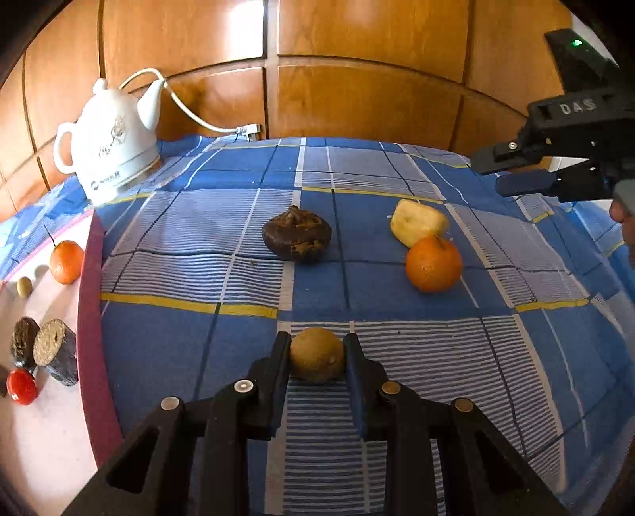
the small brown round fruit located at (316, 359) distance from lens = 10.0 cm.
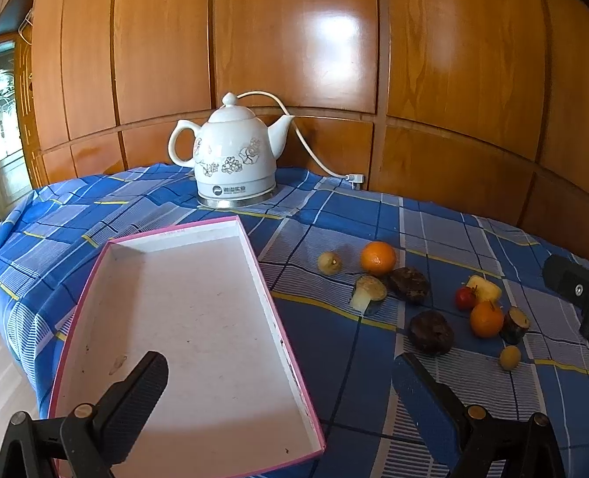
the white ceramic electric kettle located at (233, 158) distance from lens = 41.3 cm.
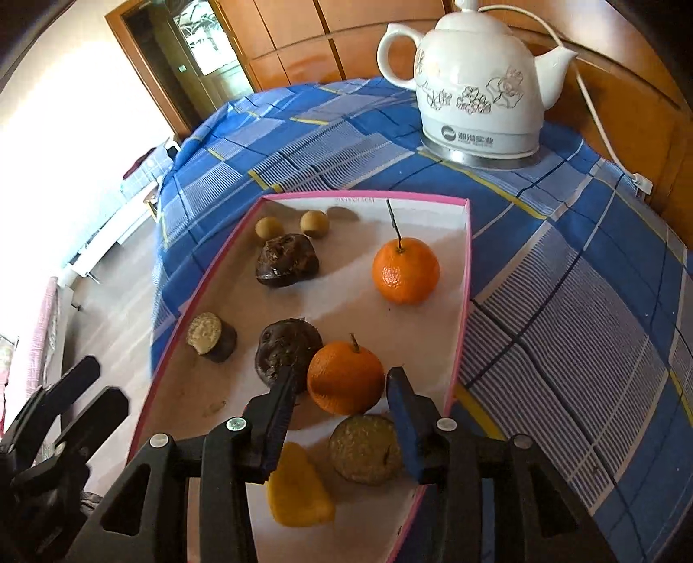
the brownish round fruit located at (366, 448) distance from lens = 10.6 cm.
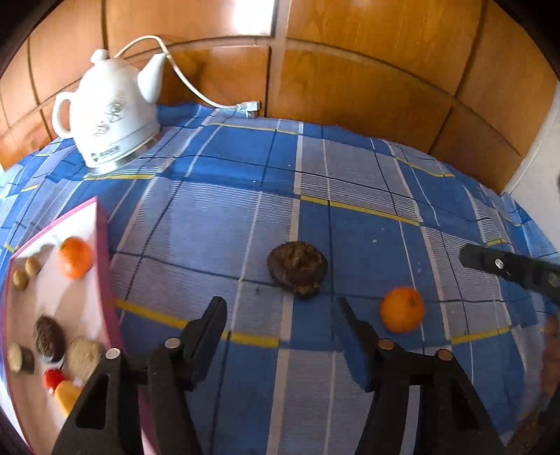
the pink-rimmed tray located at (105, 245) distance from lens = 16.3 cm.
